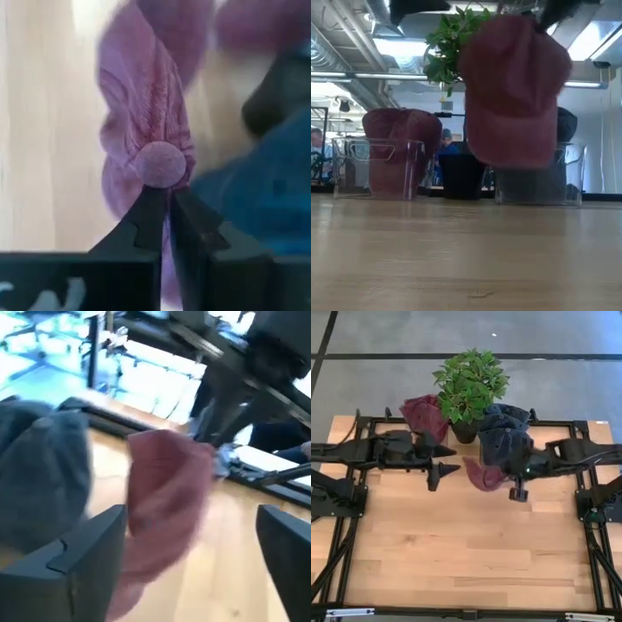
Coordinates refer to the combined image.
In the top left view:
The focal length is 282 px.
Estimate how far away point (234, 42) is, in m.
0.449
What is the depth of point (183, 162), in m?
0.103
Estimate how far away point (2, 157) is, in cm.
33.7
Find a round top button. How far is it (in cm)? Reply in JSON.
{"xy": [159, 164], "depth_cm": 10.4}
